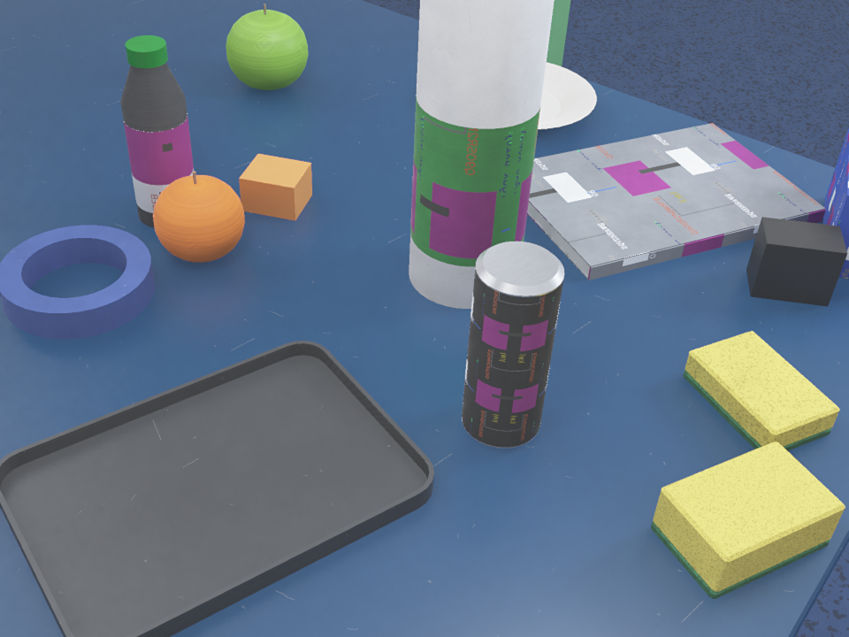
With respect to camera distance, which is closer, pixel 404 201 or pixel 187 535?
pixel 187 535

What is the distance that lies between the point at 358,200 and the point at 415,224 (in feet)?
0.464

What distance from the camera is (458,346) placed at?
2.469 ft

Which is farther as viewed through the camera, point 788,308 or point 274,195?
point 274,195

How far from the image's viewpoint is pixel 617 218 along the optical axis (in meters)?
0.869

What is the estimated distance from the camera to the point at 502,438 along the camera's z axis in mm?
663

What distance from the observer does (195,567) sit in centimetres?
58.7

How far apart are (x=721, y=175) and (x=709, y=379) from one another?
11.51 inches

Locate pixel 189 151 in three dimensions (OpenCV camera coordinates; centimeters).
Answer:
(-19.0, -13.5, 83.1)

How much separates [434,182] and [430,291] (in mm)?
97

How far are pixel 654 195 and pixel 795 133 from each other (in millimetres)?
1562

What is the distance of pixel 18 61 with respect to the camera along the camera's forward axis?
1.079 metres

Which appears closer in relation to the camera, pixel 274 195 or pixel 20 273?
pixel 20 273

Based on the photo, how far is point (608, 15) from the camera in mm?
2770

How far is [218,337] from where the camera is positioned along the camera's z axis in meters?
0.749

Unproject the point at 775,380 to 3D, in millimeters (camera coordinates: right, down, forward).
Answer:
(239, 43, 700)

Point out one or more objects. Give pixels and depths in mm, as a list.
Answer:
- book (658, 199): 896 mm
- sponge (745, 518): 588 mm

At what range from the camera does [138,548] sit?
0.596 meters
